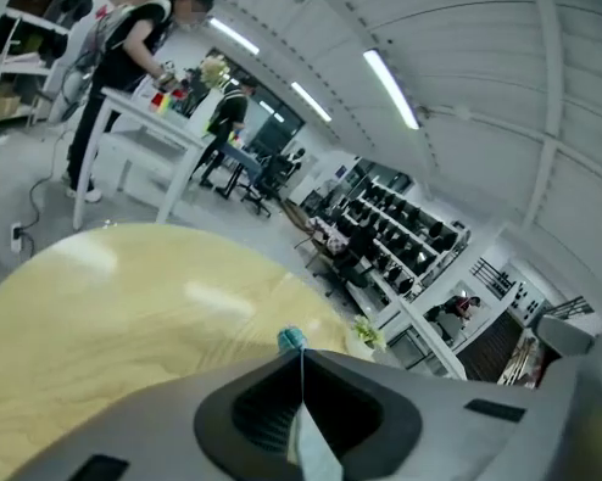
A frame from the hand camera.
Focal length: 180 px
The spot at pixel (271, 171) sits 3.572 m from the camera.
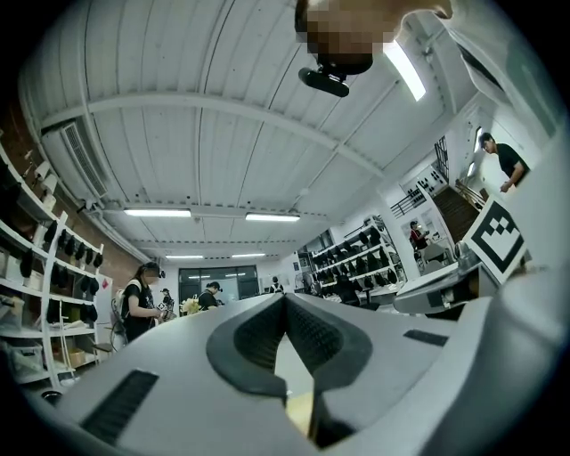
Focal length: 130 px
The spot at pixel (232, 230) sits 3.640 m from the camera.
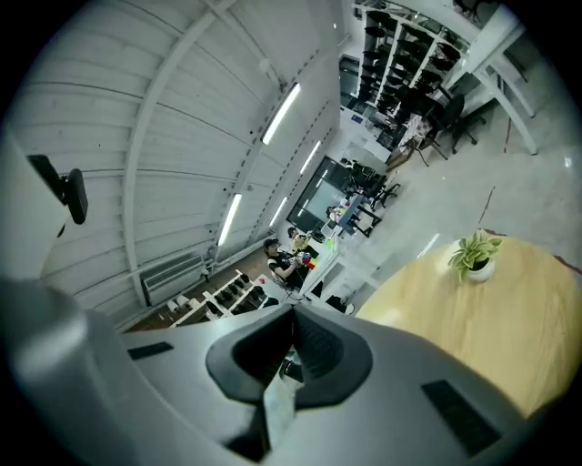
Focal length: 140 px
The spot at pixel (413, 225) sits 1.496 m from the camera.
